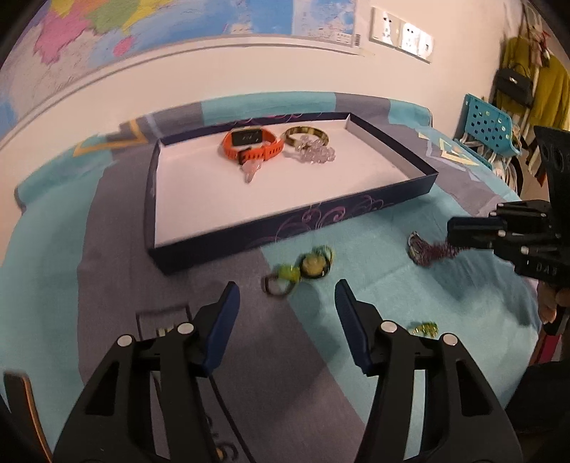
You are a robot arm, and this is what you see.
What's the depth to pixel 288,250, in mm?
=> Looks like 165 millimeters.
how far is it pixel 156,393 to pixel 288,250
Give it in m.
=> About 0.138 meters apart.
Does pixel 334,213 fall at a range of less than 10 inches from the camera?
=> yep
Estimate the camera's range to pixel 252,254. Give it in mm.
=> About 160 millimeters from the camera.
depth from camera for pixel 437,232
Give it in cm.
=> About 18.8 centimeters.
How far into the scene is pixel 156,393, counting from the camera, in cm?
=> Roughly 8.4 centimeters.
